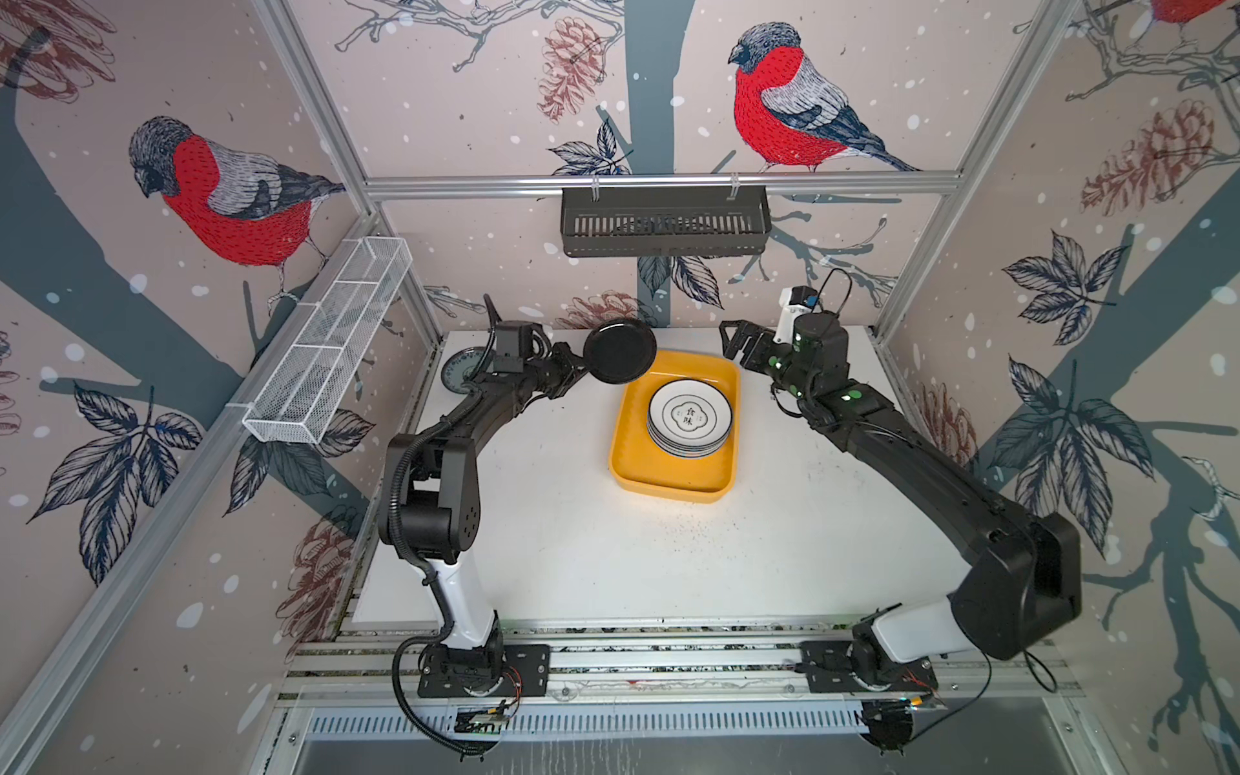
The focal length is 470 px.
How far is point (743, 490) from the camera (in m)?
0.949
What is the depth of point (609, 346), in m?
0.955
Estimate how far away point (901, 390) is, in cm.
116.7
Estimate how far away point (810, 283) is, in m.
1.164
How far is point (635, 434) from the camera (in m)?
1.020
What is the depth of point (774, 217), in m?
1.043
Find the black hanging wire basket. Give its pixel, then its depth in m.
(733, 219), 0.953 m
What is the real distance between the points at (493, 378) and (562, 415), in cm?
36.3
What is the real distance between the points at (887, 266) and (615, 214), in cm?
66.8
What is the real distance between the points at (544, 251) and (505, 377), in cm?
46.0
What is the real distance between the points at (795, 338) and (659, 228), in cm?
54.8
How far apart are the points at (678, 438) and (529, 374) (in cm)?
34.5
